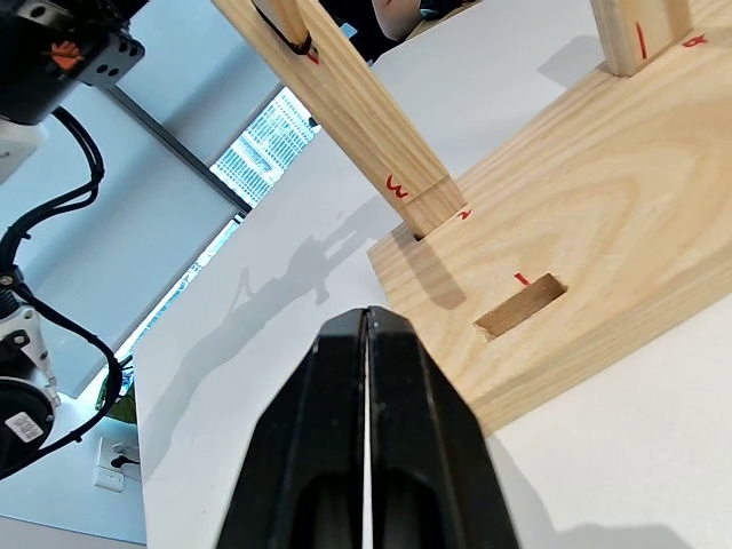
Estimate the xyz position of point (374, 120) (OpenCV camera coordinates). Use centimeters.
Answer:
(0.5, -9.0, 18.0)

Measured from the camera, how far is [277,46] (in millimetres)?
164

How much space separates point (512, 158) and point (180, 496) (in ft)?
1.09

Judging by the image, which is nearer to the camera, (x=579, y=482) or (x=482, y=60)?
(x=579, y=482)

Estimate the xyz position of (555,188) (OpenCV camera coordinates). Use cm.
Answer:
(9.3, -5.3, 17.1)

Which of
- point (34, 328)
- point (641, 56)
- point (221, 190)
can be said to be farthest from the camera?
point (221, 190)

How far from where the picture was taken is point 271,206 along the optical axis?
549 millimetres

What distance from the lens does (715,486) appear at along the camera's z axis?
9.8 cm

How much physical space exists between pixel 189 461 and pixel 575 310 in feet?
0.98

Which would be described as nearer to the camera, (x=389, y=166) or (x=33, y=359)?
(x=389, y=166)

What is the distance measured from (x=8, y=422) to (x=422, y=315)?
0.28 metres

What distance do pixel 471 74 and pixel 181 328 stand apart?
0.47 metres

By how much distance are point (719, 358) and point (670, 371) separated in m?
0.01

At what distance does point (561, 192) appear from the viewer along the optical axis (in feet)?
0.55

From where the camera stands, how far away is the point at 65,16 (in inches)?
5.85

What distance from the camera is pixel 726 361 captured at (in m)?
0.11

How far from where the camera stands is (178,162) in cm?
127.0

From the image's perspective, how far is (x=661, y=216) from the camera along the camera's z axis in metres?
0.13

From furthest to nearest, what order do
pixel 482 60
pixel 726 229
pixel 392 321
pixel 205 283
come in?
pixel 205 283 → pixel 482 60 → pixel 726 229 → pixel 392 321

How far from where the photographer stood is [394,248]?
23.2cm

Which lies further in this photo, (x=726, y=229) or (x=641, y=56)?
(x=641, y=56)

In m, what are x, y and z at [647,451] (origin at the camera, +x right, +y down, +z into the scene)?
(0.092, 0.051, 0.113)
